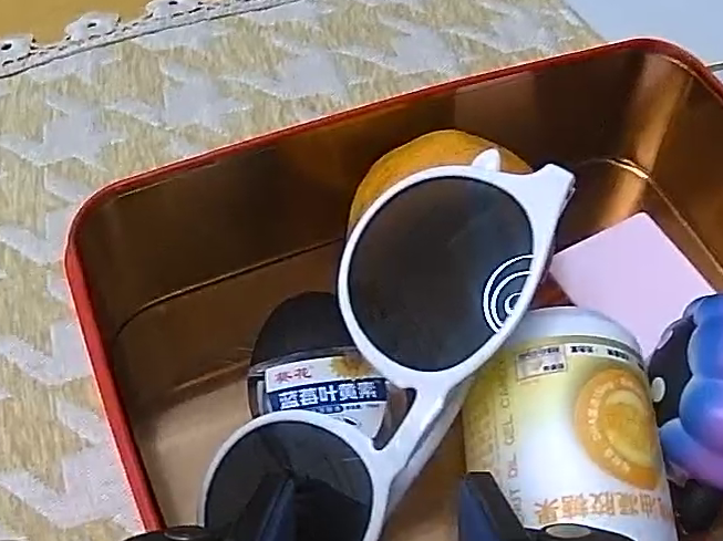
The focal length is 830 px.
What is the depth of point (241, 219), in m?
0.217
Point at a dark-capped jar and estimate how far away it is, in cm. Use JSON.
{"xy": [312, 372], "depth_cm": 20.4}
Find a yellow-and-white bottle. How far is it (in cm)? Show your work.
Position in the image: (567, 423)
Edge pixels: (465, 456), (654, 422)
Span in the image = √((654 − 465)² + (456 − 422)²) = 192 px
Actual span ≈ 4.3 cm
Depth = focal length × actual span / span in the image = 830 × 4.3 / 192 = 18.6 cm
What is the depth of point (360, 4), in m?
0.331
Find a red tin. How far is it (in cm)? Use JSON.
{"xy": [120, 267], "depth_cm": 20.4}
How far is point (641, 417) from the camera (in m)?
0.174
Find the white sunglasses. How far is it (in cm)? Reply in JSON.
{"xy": [441, 267], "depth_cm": 17.7}
